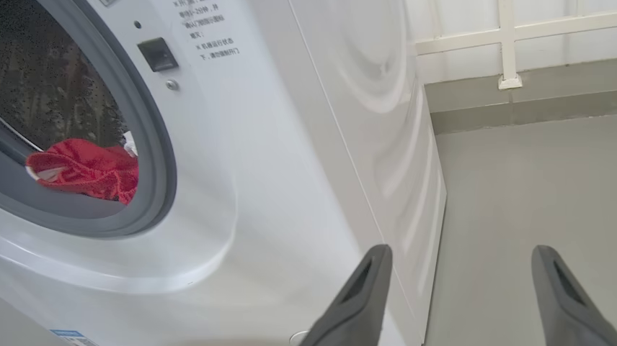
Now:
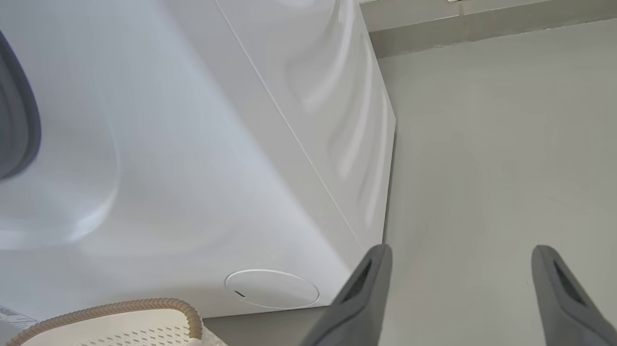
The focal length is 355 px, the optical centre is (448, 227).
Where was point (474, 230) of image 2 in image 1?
[517, 306]
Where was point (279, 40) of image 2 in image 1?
[371, 141]
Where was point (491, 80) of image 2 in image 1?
[537, 161]
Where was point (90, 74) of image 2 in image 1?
[232, 169]
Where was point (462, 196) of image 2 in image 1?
[506, 270]
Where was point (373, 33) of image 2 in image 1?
[432, 114]
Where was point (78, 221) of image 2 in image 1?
[179, 275]
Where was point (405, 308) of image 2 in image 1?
out of view
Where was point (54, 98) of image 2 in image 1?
[192, 180]
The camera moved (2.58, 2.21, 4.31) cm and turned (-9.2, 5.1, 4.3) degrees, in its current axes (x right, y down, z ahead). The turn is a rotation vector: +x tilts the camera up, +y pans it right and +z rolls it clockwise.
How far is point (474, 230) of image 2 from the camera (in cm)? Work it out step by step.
In image 1: (517, 306)
Lens distortion: small
Corrected for the turn = (517, 306) rotated by (9.2, -5.1, -4.3) degrees = (487, 243)
Parallax in x = 487 - 474 = 13 px
Pixels from centre = 487 - 448 = 39 px
Depth = (focal length * move right - pixels from centre * move ahead) / parallax = (355 * 2.58 - 39 * 4.31) / 13 = (915.9 - 168.09) / 13 = 747.81 / 13 = 57.5 cm
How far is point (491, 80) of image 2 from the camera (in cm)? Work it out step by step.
In image 1: (537, 161)
Lens distortion: small
Corrected for the turn = (537, 161) rotated by (9.2, -5.1, -4.3) degrees = (500, 96)
Parallax in y = 96 - 80 = 16 px
Pixels from centre = 96 - 227 = -131 px
Depth = (focal length * move down - pixels from centre * move ahead) / parallax = (355 * 2.21 - (-131) * 4.31) / 16 = (784.55 - (-564.61)) / 16 = 1349.16 / 16 = 84.3 cm
